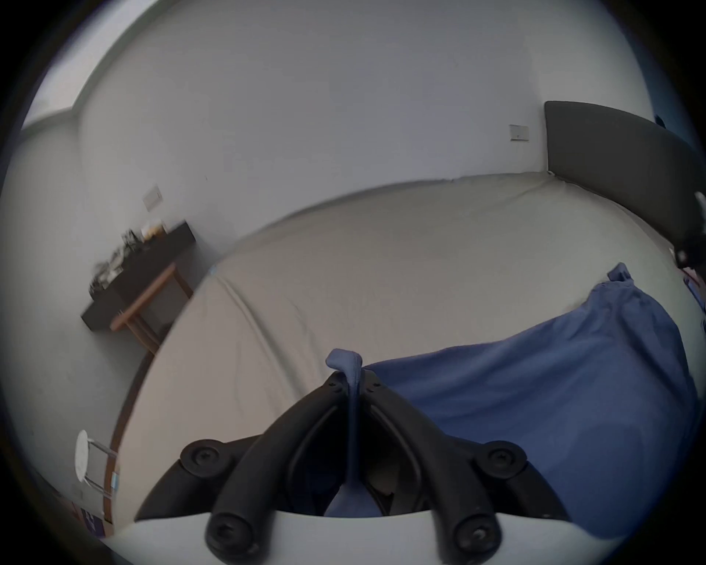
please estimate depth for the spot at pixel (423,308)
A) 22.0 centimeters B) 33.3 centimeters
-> B)
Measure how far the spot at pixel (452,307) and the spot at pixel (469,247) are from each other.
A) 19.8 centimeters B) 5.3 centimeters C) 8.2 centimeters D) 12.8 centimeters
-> A)
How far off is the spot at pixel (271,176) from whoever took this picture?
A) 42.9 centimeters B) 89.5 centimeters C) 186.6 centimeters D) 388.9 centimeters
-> B)
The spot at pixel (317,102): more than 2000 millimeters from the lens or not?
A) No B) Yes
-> A)
